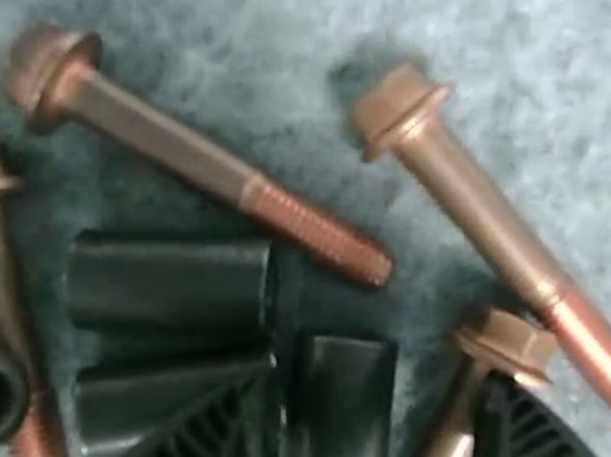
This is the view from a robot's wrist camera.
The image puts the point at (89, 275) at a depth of 120 mm.
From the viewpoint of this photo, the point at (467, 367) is 127 mm away.
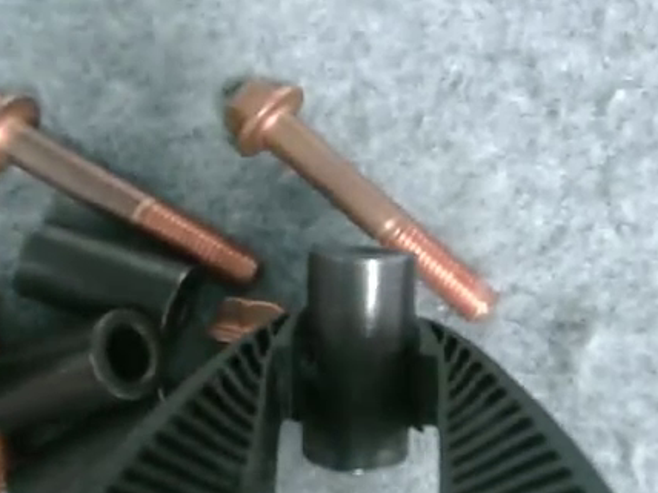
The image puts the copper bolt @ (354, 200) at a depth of 152 mm.
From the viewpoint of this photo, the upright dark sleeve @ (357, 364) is 116 mm away.
